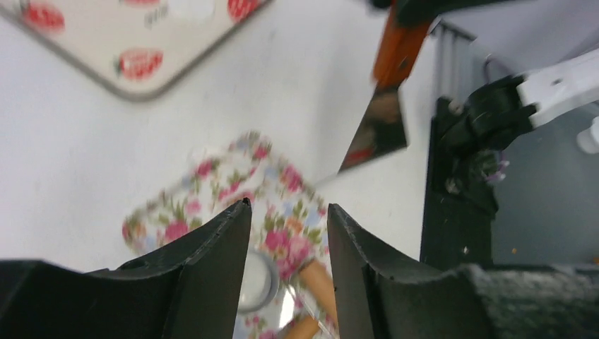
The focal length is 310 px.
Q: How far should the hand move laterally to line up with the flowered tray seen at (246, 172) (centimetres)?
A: left: 6.7
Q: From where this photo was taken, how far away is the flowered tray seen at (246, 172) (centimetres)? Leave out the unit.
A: 41.5
